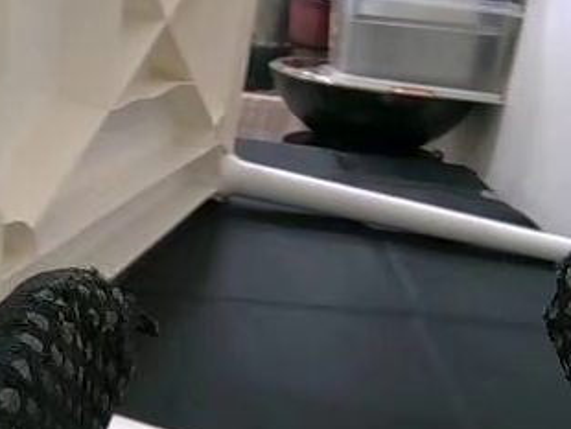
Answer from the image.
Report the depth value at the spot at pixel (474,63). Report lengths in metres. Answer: 1.154
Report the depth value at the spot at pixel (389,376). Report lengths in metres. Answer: 0.481
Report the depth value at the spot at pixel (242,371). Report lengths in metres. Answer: 0.458
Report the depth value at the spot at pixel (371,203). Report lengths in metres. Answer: 0.783
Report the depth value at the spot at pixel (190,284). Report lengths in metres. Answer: 0.578
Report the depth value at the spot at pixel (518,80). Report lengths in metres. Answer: 1.064
